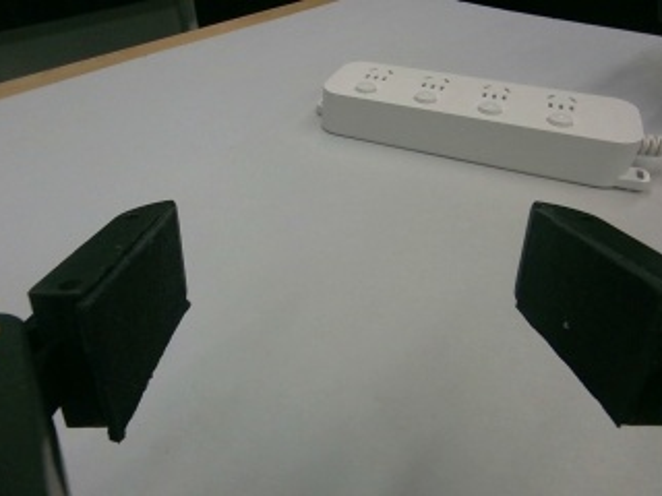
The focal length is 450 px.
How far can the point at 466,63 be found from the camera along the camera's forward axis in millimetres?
458

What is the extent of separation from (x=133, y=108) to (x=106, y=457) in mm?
306

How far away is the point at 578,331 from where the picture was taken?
0.089 m

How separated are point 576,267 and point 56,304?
0.304 feet

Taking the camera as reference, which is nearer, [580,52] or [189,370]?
[189,370]

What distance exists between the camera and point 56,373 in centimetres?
7.0

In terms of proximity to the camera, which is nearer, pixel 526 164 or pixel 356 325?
pixel 356 325

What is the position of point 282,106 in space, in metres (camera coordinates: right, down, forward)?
(-0.042, -0.120, 0.381)

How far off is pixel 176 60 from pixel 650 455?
1.602ft

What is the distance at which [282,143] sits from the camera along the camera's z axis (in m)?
0.331

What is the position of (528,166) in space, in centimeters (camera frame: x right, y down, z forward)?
(12.8, -5.3, 29.3)

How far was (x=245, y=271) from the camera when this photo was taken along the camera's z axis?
0.753 ft

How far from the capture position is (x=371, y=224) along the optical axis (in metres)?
0.259

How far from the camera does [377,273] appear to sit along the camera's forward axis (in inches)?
8.96

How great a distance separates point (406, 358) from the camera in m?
0.189

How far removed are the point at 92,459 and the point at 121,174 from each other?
19.9 centimetres

